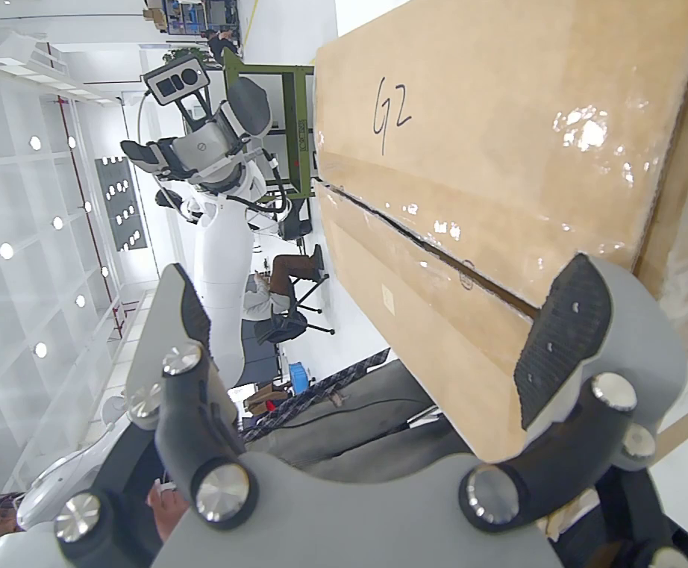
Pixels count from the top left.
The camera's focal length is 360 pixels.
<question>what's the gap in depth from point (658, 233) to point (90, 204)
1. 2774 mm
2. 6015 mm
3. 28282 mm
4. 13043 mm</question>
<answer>2</answer>
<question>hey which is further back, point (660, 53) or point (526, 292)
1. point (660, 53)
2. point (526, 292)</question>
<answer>2</answer>
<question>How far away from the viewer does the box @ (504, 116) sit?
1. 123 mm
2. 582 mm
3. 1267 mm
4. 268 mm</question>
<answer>1</answer>
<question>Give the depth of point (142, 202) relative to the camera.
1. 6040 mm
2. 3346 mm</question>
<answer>1</answer>
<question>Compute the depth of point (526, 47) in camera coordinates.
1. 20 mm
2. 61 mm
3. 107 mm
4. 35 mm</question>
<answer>3</answer>
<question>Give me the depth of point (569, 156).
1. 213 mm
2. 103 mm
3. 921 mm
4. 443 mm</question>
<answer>2</answer>
